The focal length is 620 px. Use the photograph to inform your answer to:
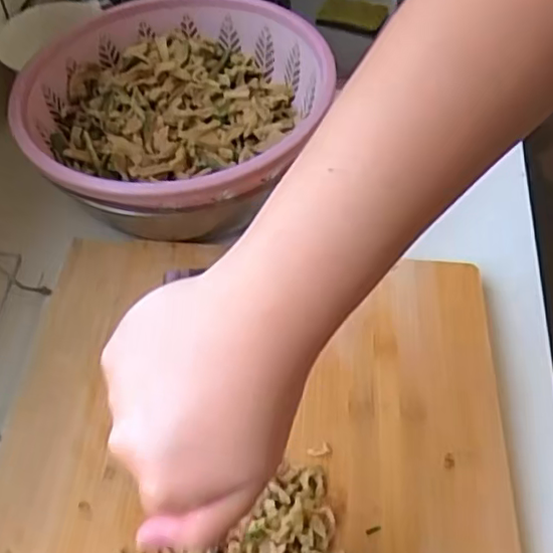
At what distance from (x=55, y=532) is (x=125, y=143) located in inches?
13.51

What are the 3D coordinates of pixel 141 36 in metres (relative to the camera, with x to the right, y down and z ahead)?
(-0.142, -0.252, 0.648)

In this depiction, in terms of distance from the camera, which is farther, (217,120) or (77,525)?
(217,120)

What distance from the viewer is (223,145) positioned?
0.59m

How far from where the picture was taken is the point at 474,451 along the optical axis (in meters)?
0.47

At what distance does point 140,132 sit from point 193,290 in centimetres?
37.7

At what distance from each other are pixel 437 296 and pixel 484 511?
0.587ft

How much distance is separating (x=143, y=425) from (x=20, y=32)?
0.56 meters

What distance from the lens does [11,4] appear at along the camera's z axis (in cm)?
66.1

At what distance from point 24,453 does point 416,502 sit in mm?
282

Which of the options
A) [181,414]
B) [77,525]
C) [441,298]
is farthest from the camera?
[441,298]

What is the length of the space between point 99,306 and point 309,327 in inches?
11.92

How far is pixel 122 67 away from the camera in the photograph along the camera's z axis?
2.099 ft

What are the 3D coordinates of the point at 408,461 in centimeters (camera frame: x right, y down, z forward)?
(9.6, 13.4, 45.6)

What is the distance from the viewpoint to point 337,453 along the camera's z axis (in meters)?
0.46

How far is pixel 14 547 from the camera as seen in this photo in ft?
1.36

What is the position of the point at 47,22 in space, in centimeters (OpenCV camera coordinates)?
(-24.4, -27.1, 65.8)

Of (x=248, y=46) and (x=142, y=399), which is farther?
(x=248, y=46)

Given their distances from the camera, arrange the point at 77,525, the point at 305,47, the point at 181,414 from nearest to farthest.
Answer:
1. the point at 181,414
2. the point at 77,525
3. the point at 305,47

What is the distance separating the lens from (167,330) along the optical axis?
25.2cm

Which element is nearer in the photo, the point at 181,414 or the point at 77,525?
the point at 181,414

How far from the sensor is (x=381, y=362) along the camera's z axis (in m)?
0.51

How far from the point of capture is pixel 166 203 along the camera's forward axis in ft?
1.61
